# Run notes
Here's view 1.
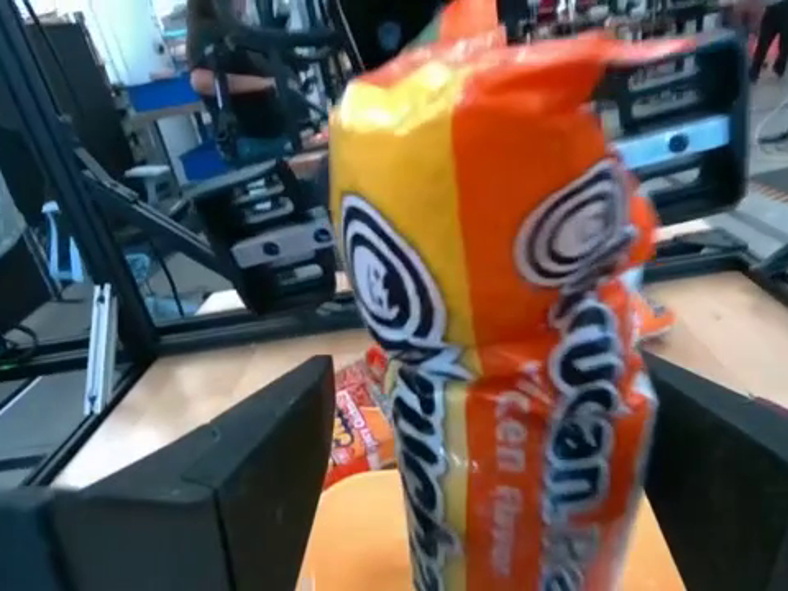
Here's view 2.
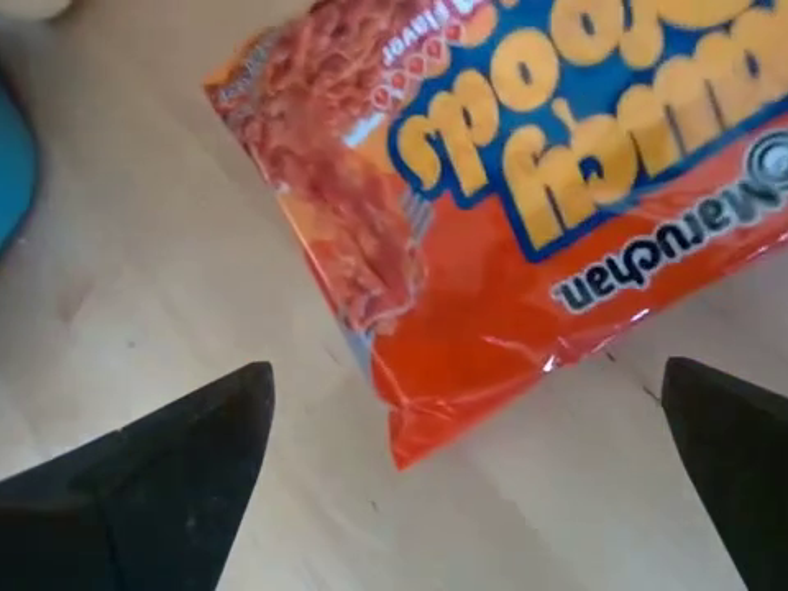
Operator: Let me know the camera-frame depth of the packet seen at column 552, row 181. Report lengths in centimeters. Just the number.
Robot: 10.6
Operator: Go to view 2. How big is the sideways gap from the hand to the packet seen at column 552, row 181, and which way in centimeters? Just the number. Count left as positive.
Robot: -1.6
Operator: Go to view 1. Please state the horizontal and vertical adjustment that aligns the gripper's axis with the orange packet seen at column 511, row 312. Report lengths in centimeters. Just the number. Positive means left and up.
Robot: (-0.2, 2.9)
